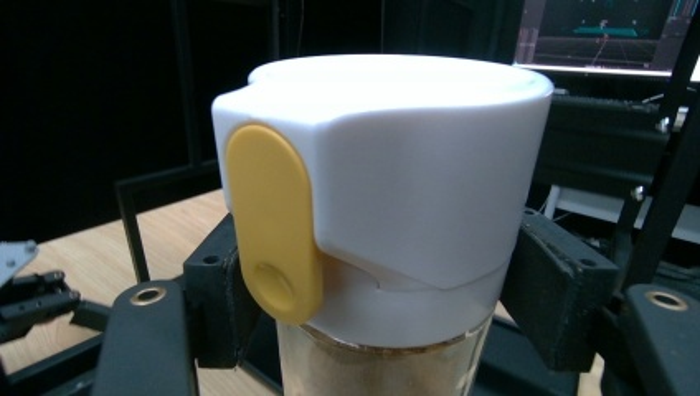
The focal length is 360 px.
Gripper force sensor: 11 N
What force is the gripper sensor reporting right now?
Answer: The gripper force sensor reads 11 N.
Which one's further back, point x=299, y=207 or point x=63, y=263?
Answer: point x=63, y=263
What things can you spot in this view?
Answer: Lidded clear container, gripper jaws, wooden surface, black frame bars, screen
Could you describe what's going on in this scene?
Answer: A clear container with a large white lid and a yellow tab sits between the dark jaws of a gripper. Behind it are a light wooden surface, black frame bars and a dark backdrop. Part of a lit screen shows in the upper right.
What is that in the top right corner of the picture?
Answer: It is part of a lit screen showing dark graphics with some teal lines.
